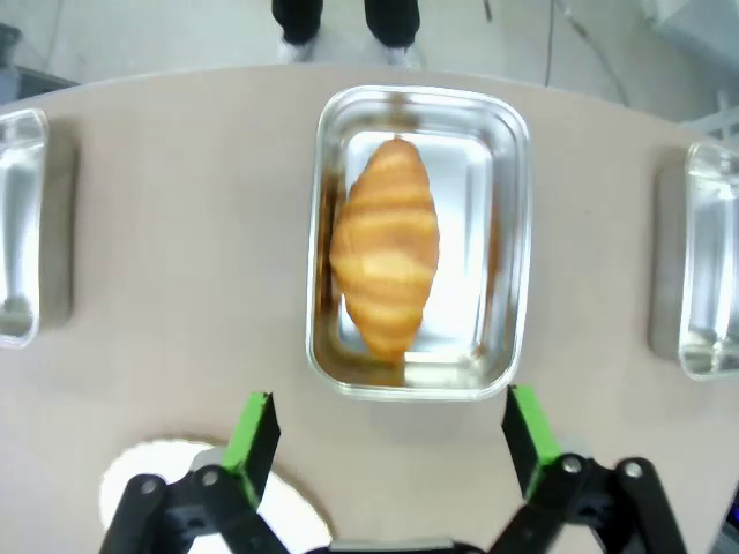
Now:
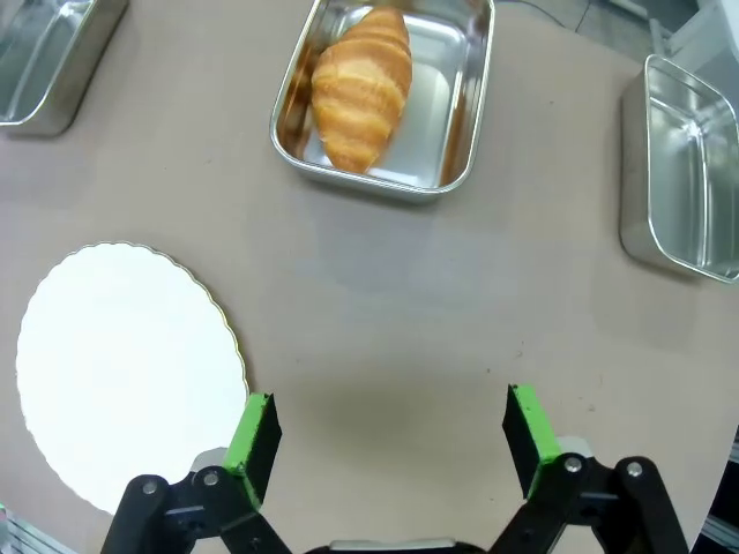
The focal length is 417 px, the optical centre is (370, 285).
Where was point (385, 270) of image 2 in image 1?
[435, 427]
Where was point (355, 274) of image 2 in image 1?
[408, 435]
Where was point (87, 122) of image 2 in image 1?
[88, 307]
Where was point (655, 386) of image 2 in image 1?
[674, 452]
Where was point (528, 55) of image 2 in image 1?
[557, 153]
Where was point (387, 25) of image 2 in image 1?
[404, 180]
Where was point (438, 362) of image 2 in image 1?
[488, 487]
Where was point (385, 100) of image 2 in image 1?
[416, 288]
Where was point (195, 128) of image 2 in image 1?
[212, 312]
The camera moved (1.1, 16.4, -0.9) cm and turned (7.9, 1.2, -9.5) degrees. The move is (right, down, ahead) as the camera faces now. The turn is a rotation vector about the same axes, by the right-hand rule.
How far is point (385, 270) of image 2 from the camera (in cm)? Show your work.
Match in image 1: (435, 427)
Lens distortion: small
Corrected for the turn = (435, 427) rotated by (-7.9, -1.2, 9.5) degrees = (399, 503)
Parallax in y = 503 - 270 = 233 px
Pixels from centre = 503 - 285 = 218 px
Depth = (focal length * move down - pixels from centre * move ahead) / parallax = (417 * 16.4 - 218 * (-0.9)) / 233 = (6838.8 - (-196.2)) / 233 = 7035 / 233 = 30.2 cm
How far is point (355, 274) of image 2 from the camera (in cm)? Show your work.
Match in image 1: (408, 435)
Lens distortion: small
Corrected for the turn = (408, 435) rotated by (-7.9, -1.2, 9.5) degrees = (370, 507)
Parallax in y = 507 - 274 = 233 px
Pixels from centre = 507 - 285 = 222 px
Depth = (focal length * move down - pixels from centre * move ahead) / parallax = (417 * 16.4 - 222 * (-0.9)) / 233 = (6838.8 - (-199.8)) / 233 = 7038.6 / 233 = 30.2 cm
